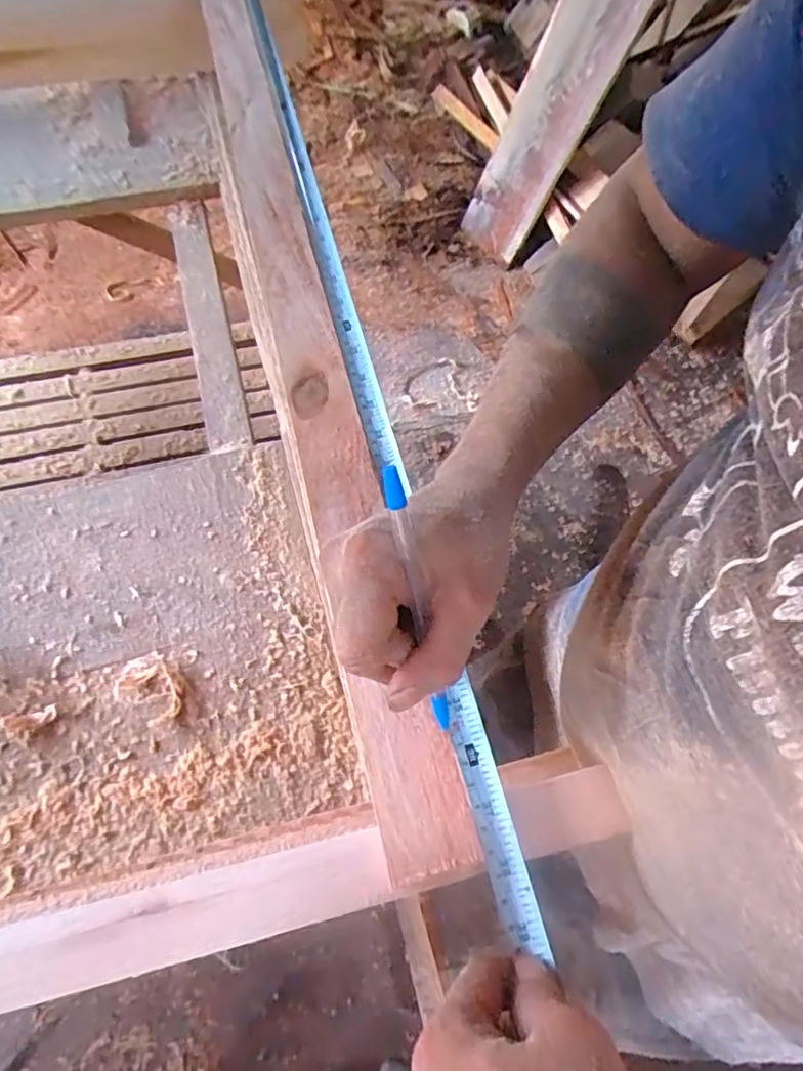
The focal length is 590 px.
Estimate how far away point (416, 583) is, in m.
0.259
